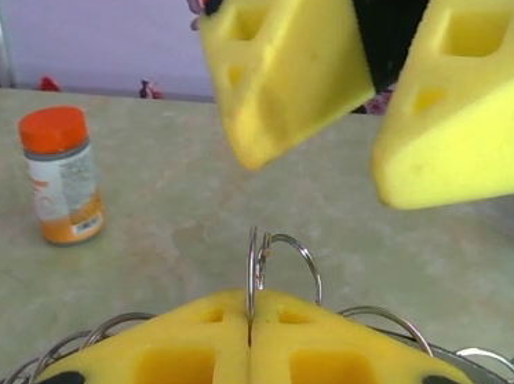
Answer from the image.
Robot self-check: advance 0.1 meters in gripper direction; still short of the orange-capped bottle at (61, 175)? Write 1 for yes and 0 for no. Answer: 1
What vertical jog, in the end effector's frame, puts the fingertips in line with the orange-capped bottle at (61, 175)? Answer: 0.178 meters down
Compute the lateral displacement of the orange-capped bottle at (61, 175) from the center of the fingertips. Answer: 0.151 meters to the left
